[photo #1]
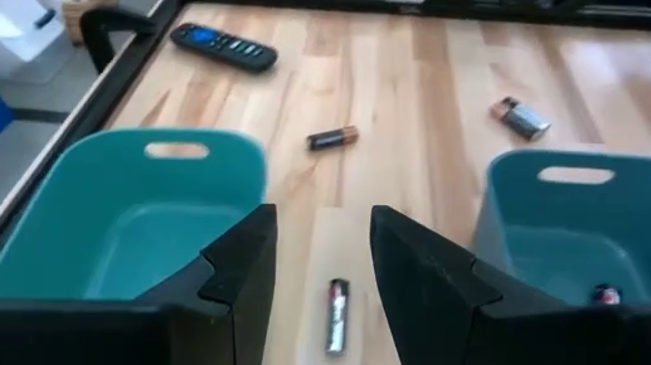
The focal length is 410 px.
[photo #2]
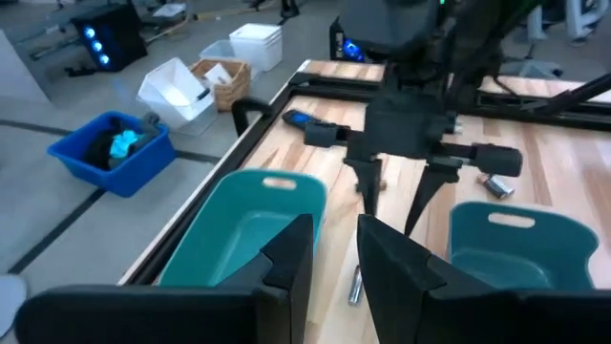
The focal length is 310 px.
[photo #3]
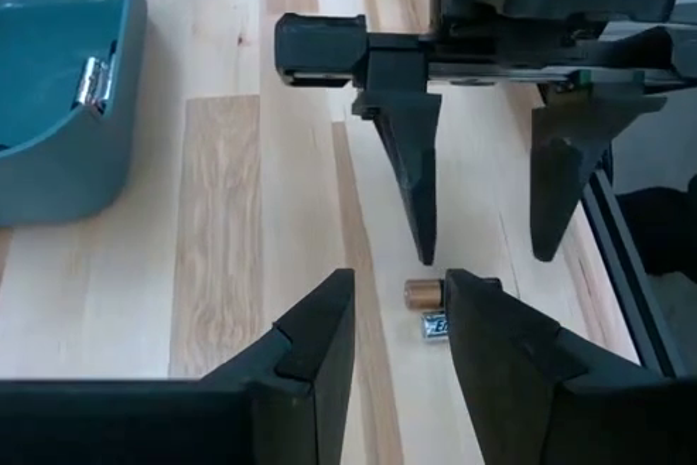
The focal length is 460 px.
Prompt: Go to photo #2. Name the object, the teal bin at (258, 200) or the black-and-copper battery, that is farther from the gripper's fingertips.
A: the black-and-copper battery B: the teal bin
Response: A

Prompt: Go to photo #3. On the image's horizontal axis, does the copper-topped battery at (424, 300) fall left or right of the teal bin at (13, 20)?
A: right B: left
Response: A

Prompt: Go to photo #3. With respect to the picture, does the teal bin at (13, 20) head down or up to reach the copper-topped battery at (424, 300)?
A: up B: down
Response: B

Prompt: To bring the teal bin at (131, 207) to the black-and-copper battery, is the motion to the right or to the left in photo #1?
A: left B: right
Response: B

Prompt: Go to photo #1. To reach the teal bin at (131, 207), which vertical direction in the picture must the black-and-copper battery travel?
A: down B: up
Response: A

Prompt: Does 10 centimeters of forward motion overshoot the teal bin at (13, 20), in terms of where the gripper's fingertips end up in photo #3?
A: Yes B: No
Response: B

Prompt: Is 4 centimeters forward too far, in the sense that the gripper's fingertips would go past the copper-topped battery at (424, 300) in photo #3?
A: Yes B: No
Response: B

